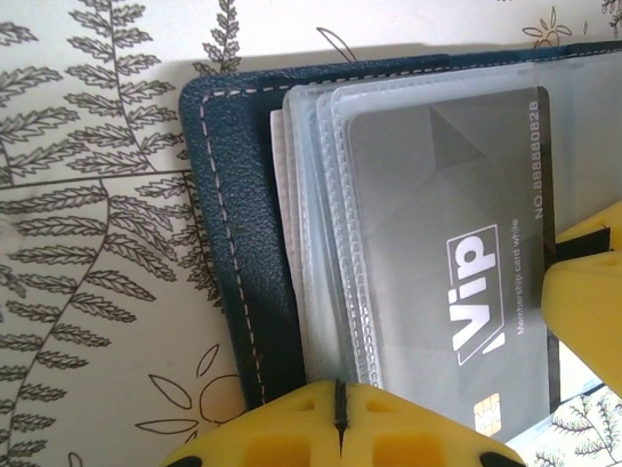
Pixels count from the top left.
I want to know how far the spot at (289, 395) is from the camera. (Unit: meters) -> 0.083 meters
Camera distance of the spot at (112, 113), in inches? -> 2.9 inches
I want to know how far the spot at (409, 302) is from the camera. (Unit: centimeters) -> 9.0 centimeters
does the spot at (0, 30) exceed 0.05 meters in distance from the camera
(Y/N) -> Y
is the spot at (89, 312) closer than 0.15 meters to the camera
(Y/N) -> Y
